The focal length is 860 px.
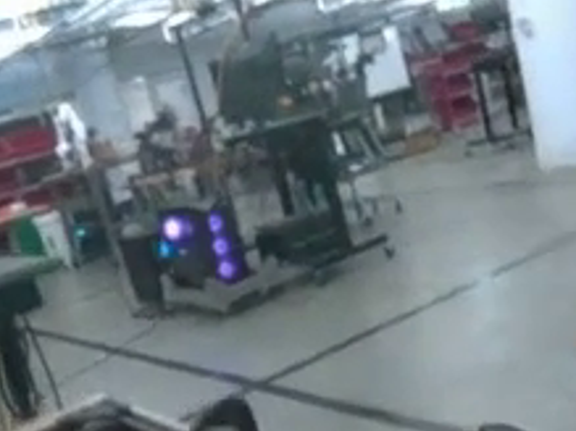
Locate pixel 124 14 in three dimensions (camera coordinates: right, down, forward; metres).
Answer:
(-1.106, -1.346, 5.923)

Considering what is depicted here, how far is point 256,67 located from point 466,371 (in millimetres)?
2576

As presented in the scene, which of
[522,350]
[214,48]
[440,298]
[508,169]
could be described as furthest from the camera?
[508,169]

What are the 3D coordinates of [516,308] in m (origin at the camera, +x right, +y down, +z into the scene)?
(0.976, 0.402, 3.640)

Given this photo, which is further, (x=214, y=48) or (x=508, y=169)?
(x=508, y=169)

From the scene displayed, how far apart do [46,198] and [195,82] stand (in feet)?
4.22

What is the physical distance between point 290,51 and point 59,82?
169.7 cm

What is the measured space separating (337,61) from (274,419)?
3.66 meters

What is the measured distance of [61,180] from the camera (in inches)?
222.69

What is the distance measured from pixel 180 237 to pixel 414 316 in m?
1.62

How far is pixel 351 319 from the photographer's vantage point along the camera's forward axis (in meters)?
4.09

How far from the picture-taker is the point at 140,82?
19.405ft

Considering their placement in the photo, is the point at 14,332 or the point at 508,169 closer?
the point at 14,332

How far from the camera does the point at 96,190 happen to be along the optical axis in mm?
5645

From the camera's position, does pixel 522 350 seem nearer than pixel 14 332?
No

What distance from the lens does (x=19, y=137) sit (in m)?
5.63

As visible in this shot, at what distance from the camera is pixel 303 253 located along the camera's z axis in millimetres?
5029

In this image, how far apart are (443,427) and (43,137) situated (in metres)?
3.83

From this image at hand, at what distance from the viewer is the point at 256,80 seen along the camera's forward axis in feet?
16.65

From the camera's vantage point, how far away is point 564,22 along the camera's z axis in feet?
18.06

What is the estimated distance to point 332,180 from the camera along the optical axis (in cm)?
507.2

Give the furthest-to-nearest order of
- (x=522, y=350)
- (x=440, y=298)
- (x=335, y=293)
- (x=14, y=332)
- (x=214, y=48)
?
(x=214, y=48) → (x=335, y=293) → (x=440, y=298) → (x=522, y=350) → (x=14, y=332)

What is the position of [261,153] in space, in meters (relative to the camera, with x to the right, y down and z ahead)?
(-0.158, -0.353, 5.094)
